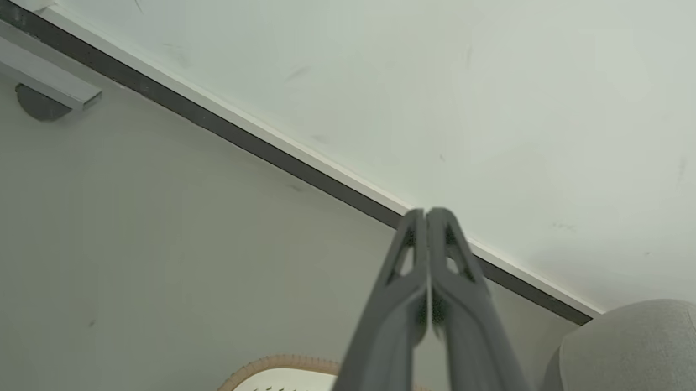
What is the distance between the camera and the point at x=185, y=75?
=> 71.7 cm.
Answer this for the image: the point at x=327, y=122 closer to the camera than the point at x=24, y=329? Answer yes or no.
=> No.
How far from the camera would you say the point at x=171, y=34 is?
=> 67.7 cm.
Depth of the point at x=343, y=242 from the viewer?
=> 75.3 cm.
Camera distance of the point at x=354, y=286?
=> 70.1 cm.
